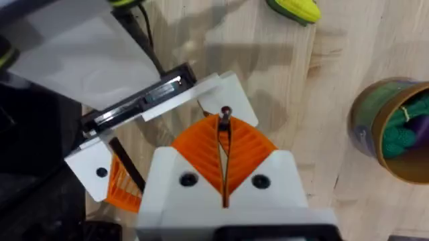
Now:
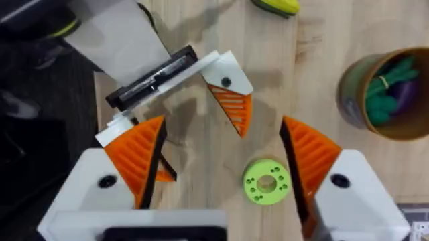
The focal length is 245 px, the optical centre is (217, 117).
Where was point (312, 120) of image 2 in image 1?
[316, 142]
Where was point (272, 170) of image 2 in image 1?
hidden
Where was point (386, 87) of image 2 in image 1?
[407, 119]
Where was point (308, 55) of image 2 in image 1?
[322, 70]
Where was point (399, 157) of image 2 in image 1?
[405, 190]
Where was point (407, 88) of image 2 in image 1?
[428, 122]
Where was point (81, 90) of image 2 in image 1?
hidden
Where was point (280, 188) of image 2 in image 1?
hidden
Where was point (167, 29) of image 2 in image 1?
[166, 24]
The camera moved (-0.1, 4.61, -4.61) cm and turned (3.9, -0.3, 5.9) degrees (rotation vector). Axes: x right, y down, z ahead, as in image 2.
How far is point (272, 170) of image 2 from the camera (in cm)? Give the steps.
Same point in image 1: hidden, so can't triangulate
Depth ≈ 46.4 cm
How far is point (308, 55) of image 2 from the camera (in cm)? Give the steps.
Same point in image 1: (322, 70)
Lens distortion: small
Without the rotation = (322, 70) rotated by (-3.9, 0.3, -5.9) degrees = (318, 77)
Parallax in y = 77 - 55 = 22 px
Pixels from centre = 77 - 117 = -40 px
Depth = (focal length × move down - pixels from centre × move ahead) / parallax = (245 × 4.61 - (-40) × (-4.61)) / 22 = (1129.45 - 184.4) / 22 = 945.05 / 22 = 43.0 cm
